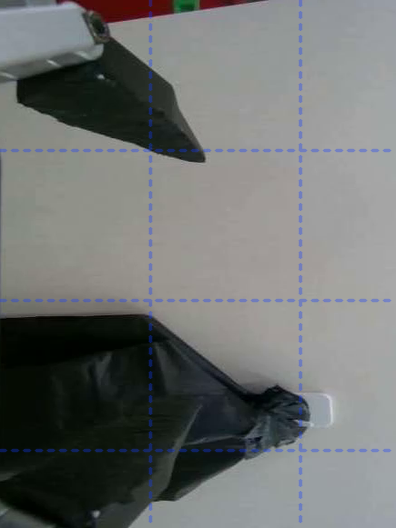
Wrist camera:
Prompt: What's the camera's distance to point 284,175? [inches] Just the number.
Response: 16.7

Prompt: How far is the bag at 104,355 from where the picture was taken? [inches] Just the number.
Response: 17.7

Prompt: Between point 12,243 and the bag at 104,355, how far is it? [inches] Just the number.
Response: 8.4

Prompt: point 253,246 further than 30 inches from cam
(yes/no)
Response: no

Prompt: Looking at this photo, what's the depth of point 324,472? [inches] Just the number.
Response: 17.9

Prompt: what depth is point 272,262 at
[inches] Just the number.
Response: 17.3

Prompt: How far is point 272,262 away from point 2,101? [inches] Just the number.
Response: 16.2

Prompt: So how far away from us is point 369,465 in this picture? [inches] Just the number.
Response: 17.6

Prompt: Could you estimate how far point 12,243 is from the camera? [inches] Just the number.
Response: 18.8

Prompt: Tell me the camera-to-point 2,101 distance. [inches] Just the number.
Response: 18.1

